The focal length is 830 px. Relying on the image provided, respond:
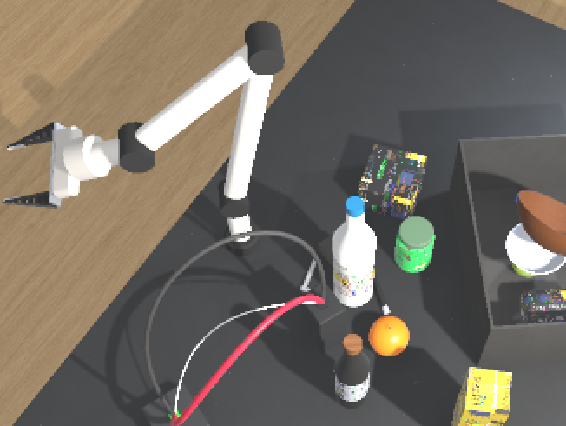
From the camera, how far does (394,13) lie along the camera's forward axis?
199.8 centimetres

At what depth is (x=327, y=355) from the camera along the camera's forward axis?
1.54m

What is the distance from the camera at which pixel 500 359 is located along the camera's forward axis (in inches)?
58.06

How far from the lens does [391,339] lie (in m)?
1.48

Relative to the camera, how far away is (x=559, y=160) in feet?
5.36

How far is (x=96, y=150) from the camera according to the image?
132.5 centimetres

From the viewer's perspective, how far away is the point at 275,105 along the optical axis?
1.87 metres

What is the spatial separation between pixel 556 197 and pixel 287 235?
27.16 inches

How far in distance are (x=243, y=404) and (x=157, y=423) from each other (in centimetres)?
15.5

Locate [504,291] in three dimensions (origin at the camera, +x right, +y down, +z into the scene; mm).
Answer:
(431, 151, 1582)

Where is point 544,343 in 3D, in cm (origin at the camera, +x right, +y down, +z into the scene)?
(46.3, 22.9, 142.2)

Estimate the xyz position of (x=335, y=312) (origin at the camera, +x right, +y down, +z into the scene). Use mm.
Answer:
(91, 172, 1440)

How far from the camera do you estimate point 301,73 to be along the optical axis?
1.91 metres

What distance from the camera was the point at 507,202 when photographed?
5.550ft
